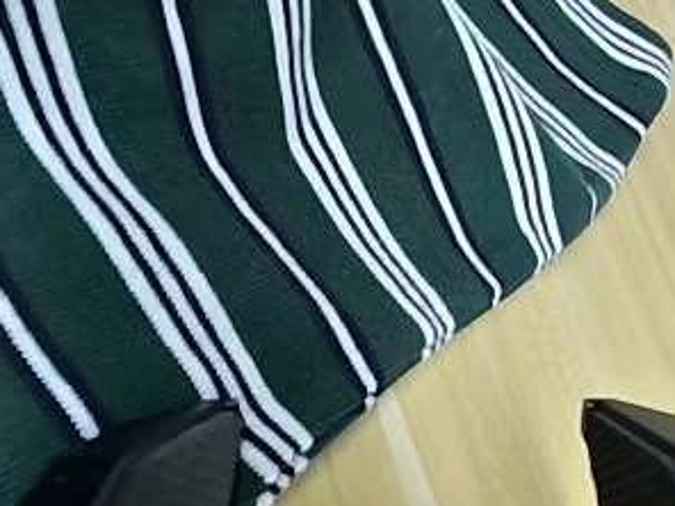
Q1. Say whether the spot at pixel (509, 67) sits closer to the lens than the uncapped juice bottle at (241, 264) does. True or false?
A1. Not in this picture.

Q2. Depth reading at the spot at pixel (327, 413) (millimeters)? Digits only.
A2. 112

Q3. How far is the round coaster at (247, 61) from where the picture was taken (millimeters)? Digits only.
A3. Not in the image.

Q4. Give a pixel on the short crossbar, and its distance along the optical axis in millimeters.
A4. No short crossbar visible.

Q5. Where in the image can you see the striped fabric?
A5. (26, 103)

